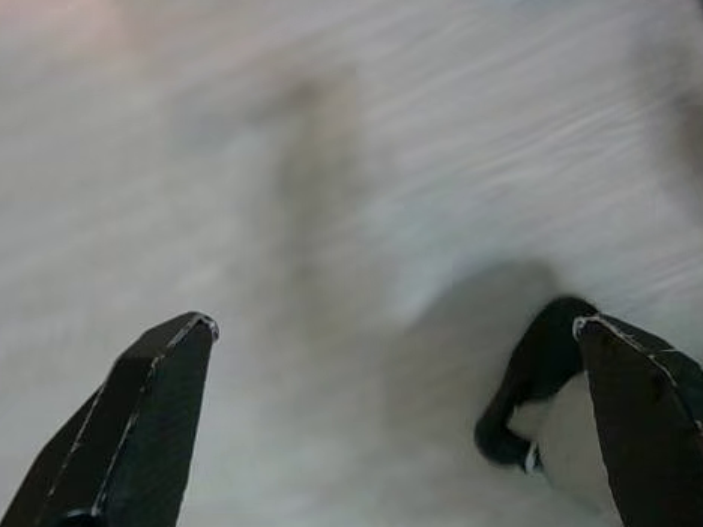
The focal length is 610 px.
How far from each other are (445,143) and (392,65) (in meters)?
0.10

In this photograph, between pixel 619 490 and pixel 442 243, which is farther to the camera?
pixel 442 243

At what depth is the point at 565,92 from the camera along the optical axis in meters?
0.59

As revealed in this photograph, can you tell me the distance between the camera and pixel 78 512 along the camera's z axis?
65 millimetres

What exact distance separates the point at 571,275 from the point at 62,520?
0.59 metres

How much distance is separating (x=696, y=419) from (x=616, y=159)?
1.863 ft

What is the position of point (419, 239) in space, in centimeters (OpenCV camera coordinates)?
(6.9, -2.4, 62.3)

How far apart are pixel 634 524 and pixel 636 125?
577mm

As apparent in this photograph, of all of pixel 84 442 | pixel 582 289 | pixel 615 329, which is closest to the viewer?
pixel 84 442

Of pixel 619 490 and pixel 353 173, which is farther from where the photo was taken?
pixel 353 173

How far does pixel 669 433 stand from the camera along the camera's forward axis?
79mm

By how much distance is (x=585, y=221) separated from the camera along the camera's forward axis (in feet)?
1.94

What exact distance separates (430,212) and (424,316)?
10.6 centimetres

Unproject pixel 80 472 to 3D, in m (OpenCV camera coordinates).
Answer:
(-0.031, 0.024, 0.069)

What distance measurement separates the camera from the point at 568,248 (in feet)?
1.96

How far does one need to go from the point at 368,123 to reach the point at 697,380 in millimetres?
573

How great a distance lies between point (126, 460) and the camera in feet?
0.24

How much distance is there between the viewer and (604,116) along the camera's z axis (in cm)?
59.0

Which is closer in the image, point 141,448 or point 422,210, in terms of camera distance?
point 141,448

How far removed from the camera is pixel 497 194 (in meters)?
0.61

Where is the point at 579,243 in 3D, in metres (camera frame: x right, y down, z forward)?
(0.222, -0.019, 0.594)

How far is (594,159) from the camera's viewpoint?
1.938 feet

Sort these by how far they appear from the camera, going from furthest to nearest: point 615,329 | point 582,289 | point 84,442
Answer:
point 582,289
point 615,329
point 84,442
